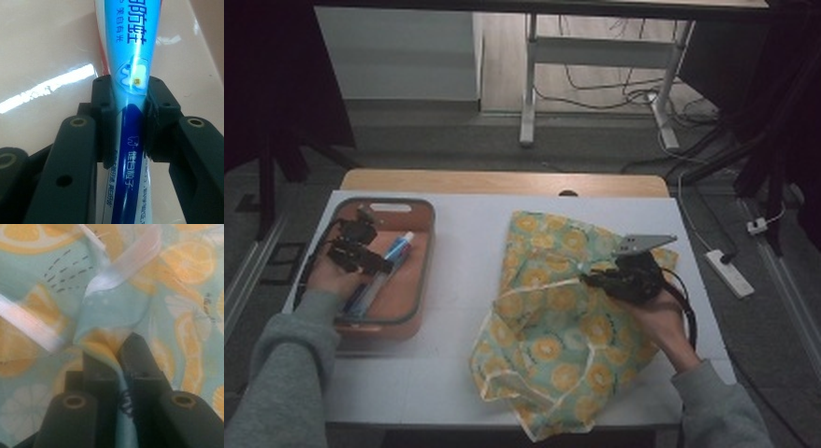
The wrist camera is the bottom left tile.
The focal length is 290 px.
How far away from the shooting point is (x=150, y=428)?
81 millimetres

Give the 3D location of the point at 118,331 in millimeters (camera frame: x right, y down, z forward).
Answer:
(2, -2, 114)

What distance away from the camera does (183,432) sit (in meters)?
0.064

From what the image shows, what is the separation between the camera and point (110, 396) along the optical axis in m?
0.084

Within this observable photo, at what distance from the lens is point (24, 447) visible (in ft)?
0.206

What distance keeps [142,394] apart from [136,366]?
0.010m

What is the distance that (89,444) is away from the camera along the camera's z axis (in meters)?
0.059

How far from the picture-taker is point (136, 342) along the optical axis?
11.2 cm

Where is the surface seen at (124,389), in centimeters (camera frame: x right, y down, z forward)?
(0.4, 1.6, 8.7)

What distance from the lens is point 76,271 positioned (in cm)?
13.0

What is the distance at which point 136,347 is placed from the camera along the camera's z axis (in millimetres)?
105

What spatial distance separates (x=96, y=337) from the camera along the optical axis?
0.348 feet

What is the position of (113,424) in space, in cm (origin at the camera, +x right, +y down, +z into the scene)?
(0.0, 2.5, 8.3)
